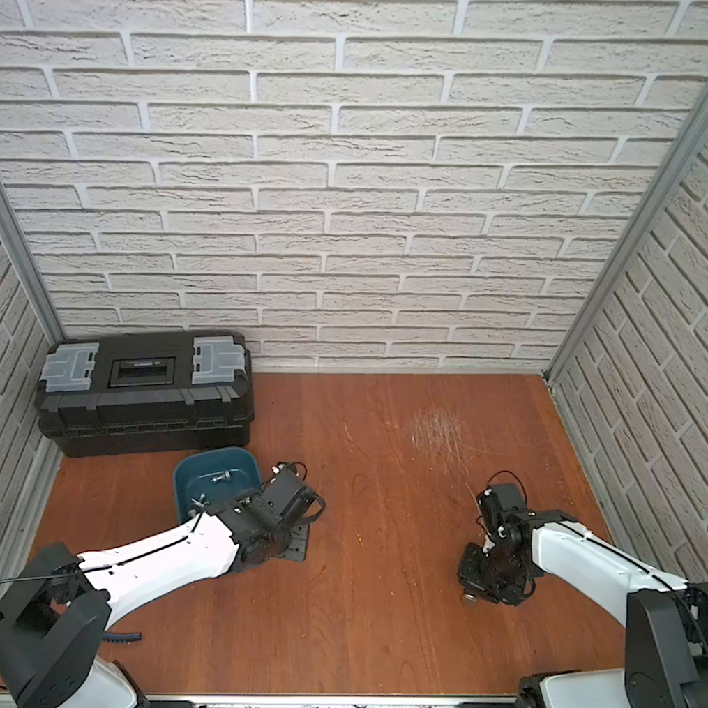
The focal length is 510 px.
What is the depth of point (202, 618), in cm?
86.3
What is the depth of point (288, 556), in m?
0.77
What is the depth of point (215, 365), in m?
0.99
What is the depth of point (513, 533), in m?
0.67
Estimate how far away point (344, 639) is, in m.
0.84
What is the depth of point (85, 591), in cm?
46.4
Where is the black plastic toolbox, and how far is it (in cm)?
(137, 392), 95.3 cm
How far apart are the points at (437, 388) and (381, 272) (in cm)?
31.9
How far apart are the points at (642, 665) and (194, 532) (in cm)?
45.2
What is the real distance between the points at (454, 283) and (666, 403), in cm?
45.2
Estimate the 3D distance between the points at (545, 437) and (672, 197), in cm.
49.9
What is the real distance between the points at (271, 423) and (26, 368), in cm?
53.4
